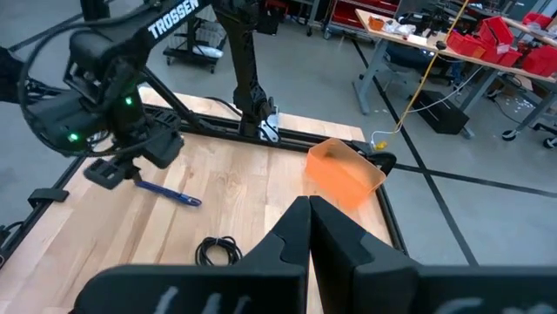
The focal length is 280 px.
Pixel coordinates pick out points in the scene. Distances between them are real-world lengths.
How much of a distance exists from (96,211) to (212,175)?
24.6 centimetres

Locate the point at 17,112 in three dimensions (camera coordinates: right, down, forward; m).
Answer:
(-1.668, -0.284, 1.771)

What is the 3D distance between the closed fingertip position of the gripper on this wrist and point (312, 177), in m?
0.639

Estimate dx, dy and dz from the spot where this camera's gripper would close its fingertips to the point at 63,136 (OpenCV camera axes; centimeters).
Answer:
(-27.5, -4.4, 23.0)

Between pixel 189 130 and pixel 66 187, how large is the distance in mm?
306

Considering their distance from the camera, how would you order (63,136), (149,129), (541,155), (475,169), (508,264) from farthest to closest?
(541,155) → (475,169) → (508,264) → (149,129) → (63,136)

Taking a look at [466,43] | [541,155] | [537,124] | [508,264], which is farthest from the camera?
[537,124]

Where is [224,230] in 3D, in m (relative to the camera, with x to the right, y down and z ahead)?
(-0.115, 0.150, 0.579)

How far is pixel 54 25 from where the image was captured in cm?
269.7

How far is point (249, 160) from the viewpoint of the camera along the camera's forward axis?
74.7cm

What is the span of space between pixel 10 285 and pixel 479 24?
3280mm

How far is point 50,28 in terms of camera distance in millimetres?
2653

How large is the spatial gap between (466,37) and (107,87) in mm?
2787

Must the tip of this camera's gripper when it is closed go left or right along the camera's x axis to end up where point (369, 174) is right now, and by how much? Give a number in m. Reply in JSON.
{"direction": "right", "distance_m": 0.225}

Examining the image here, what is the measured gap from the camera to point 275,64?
318.6 centimetres

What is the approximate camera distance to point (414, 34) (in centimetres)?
240.9

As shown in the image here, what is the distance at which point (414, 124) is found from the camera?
283.6 centimetres

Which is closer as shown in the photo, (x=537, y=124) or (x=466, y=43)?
(x=466, y=43)

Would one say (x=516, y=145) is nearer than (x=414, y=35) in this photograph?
No

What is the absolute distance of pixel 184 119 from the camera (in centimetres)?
74.1

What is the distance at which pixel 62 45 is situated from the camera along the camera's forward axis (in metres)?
2.478

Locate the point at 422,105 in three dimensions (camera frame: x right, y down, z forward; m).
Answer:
(1.519, -0.561, 2.987)

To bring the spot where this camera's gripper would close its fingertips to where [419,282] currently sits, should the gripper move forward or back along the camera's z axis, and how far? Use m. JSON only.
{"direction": "back", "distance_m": 0.074}

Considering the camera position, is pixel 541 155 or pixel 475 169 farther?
pixel 541 155

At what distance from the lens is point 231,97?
2.416 metres

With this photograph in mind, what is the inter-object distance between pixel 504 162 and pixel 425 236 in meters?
1.598

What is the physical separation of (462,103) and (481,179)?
1092 mm
